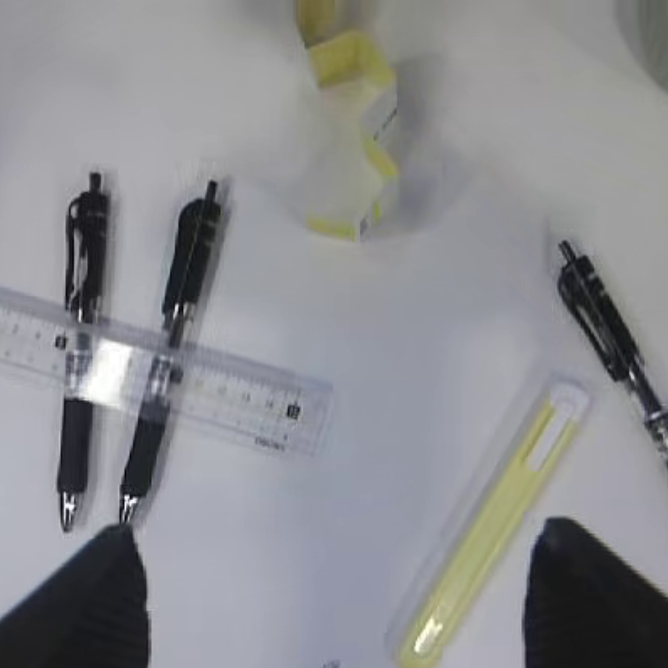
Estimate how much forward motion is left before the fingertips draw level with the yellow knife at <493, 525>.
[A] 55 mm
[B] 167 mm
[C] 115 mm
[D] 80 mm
B

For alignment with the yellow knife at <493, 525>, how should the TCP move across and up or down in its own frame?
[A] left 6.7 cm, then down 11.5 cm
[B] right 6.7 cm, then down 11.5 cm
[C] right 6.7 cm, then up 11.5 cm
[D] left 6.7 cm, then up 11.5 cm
B

